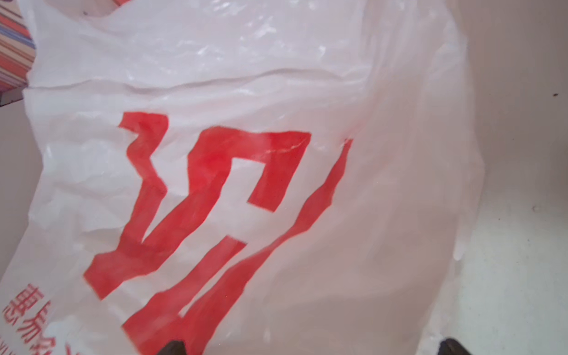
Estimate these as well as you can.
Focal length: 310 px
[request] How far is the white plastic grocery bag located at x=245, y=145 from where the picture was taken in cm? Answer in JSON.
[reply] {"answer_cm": 22.1}
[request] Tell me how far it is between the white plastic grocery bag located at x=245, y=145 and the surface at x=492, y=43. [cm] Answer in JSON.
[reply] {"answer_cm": 17.6}
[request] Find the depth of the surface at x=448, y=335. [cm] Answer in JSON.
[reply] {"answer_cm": 16.9}
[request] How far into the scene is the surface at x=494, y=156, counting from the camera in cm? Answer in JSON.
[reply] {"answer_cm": 17.6}
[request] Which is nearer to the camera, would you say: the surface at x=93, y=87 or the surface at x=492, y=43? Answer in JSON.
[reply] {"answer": "surface at x=492, y=43"}
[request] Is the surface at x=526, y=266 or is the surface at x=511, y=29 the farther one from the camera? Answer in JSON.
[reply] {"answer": "surface at x=511, y=29"}
